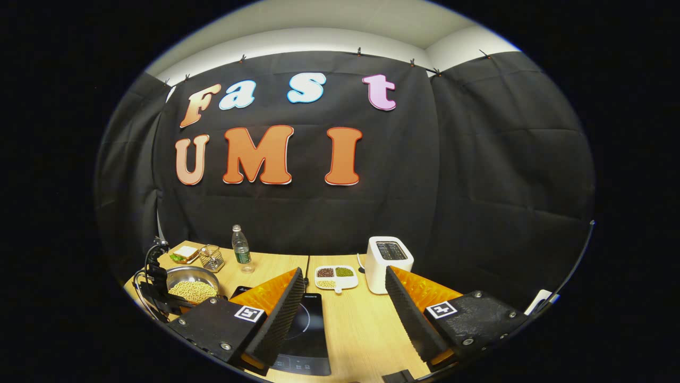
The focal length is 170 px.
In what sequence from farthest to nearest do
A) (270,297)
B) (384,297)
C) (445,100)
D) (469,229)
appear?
(445,100), (469,229), (384,297), (270,297)

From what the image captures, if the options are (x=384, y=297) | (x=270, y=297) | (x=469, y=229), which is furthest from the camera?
(x=469, y=229)

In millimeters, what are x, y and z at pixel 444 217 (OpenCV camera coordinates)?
(582, 139, 823)

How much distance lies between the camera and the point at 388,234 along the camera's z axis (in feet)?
2.958

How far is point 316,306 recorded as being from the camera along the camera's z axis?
14.47 inches

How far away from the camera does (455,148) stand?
0.754m

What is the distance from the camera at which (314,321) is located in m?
0.306

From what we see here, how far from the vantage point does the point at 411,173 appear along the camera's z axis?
0.871 meters

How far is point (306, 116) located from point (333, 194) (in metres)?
0.460

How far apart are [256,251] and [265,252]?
5.1 centimetres

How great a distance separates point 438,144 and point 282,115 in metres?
0.895

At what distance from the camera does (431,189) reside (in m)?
0.902

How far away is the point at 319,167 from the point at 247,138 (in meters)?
0.404

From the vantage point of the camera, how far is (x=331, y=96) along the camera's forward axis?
29.02 inches

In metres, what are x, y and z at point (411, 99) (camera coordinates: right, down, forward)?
(0.421, -0.649, 0.805)

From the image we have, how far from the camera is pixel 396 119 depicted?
2.669 feet

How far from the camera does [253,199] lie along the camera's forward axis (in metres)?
0.766

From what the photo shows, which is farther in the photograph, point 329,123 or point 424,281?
point 329,123

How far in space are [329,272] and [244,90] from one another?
3.700 ft

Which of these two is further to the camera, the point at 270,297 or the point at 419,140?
the point at 419,140

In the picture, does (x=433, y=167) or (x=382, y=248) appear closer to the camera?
(x=382, y=248)

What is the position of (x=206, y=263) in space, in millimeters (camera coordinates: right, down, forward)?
(-548, 315, 475)

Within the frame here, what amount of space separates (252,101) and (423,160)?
102.1 centimetres
